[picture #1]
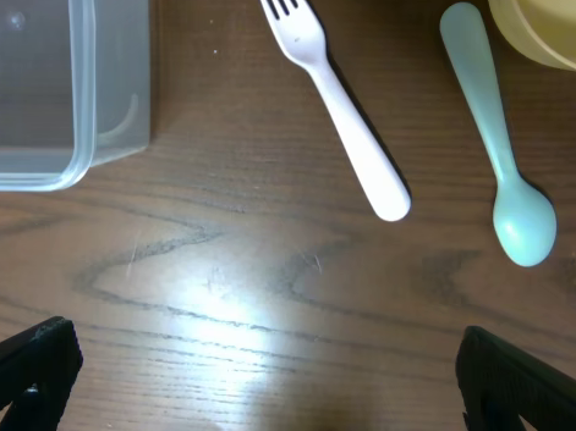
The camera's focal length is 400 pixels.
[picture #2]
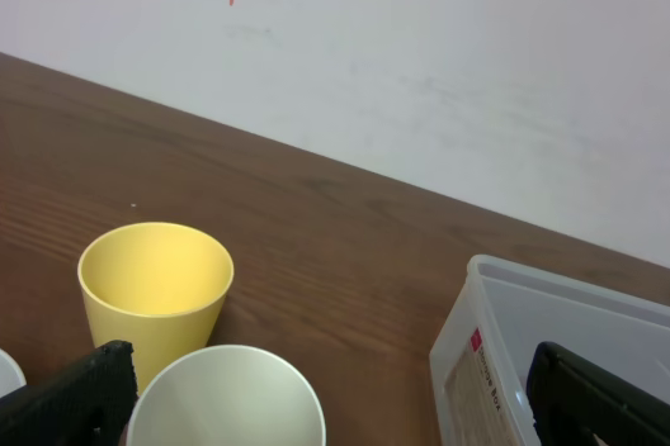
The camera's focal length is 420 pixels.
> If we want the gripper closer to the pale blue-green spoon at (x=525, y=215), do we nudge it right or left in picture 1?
Right.
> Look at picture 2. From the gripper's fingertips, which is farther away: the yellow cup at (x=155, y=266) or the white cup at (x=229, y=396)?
The yellow cup.
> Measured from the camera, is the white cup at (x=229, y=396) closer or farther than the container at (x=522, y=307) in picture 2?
Closer.
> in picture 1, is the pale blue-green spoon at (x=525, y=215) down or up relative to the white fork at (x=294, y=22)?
Down.
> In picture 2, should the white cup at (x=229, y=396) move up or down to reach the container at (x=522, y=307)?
Up.
